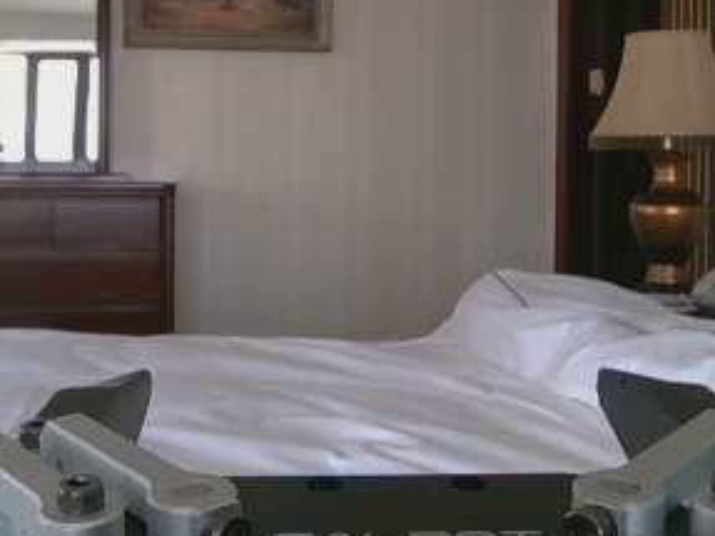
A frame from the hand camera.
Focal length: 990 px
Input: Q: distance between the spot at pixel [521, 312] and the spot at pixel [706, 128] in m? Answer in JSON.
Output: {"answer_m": 1.26}
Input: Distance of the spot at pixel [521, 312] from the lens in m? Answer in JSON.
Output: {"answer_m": 1.62}
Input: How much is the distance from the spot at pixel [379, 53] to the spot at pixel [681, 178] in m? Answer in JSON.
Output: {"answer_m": 1.49}
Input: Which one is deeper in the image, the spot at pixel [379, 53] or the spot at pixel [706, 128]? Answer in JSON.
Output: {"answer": "spot at pixel [379, 53]"}
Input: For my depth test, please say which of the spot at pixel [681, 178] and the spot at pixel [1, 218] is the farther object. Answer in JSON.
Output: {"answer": "spot at pixel [1, 218]"}
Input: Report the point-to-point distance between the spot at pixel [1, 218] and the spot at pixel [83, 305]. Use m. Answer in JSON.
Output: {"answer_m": 0.39}
